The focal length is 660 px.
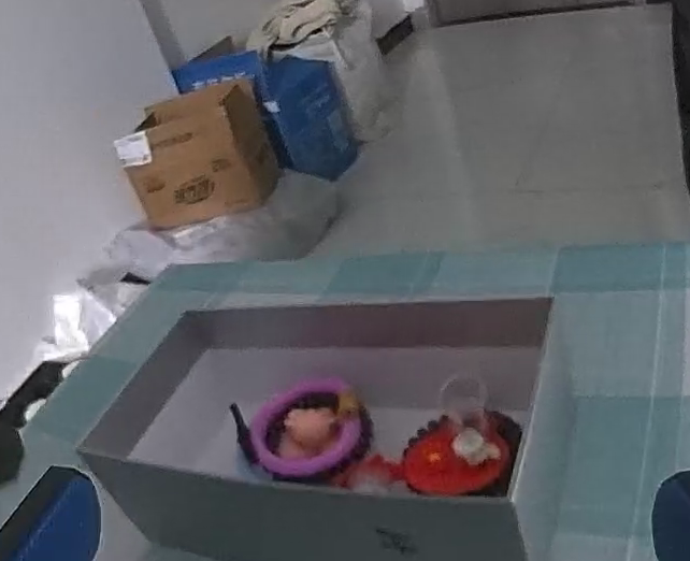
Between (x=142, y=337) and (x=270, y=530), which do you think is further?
(x=142, y=337)

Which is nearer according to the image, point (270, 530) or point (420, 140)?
point (270, 530)

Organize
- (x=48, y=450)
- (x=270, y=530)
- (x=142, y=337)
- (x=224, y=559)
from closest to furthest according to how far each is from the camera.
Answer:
1. (x=270, y=530)
2. (x=224, y=559)
3. (x=48, y=450)
4. (x=142, y=337)

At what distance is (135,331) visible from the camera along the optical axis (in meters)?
0.445

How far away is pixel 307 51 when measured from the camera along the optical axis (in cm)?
155.3

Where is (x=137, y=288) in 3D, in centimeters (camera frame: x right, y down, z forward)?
(-40.2, 1.5, 123.8)

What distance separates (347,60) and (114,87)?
59.9 centimetres

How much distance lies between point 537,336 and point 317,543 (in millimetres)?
113

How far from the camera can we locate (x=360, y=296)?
40.1cm

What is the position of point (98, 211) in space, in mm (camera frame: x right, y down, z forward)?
(-513, -143, 1306)

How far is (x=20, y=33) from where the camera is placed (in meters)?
1.116

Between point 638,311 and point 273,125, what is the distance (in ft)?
3.964

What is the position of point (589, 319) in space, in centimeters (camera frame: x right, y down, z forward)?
(12.2, 2.0, 31.5)

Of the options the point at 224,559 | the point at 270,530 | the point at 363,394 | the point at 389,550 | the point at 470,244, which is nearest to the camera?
the point at 389,550

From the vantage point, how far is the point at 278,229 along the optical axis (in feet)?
4.195

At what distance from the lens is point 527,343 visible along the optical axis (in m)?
0.251

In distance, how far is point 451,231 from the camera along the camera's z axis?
1252 mm

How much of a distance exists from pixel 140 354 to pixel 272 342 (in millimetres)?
151

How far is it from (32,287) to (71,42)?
503mm

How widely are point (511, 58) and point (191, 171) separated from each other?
1.221 metres

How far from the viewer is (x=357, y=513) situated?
19.4 cm

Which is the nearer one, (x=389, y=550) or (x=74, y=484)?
(x=74, y=484)

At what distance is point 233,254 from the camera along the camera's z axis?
1.219 metres
